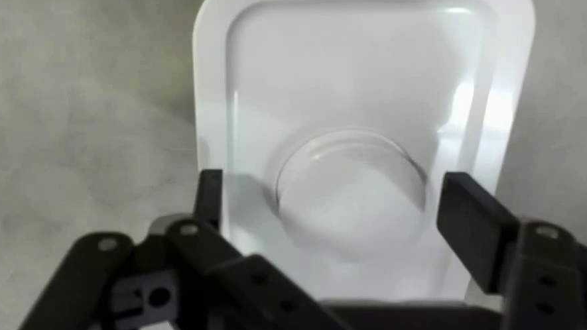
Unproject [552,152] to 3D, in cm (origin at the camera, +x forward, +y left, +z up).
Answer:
(37.5, -18.8, 1.0)

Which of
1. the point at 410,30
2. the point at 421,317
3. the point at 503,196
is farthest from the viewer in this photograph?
the point at 503,196

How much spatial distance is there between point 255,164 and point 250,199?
1.5 centimetres

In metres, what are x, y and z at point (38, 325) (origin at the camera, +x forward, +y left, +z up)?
(0.084, 0.045, -0.029)

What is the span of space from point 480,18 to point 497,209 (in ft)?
0.20

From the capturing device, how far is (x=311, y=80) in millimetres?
166

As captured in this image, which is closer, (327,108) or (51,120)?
(327,108)

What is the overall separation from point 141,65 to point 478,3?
22.5 centimetres

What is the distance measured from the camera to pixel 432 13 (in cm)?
15.8

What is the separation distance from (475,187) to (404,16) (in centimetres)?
5.8

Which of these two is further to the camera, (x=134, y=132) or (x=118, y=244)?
(x=134, y=132)

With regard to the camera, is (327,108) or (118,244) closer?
(118,244)

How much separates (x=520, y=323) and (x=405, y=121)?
0.331 ft

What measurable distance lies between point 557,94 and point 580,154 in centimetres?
5.7

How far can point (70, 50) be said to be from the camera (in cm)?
30.4

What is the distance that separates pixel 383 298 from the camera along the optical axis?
8.54 inches

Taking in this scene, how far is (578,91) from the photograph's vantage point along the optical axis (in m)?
0.35

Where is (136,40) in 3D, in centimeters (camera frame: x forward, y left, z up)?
(30.5, 10.2, 8.1)

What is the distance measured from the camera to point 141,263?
0.11m

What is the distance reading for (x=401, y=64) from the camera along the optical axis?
0.17m

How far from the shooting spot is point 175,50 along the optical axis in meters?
0.31

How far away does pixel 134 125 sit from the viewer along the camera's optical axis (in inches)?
13.24

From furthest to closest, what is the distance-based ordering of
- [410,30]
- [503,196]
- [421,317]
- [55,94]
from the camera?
[503,196] > [55,94] > [410,30] > [421,317]
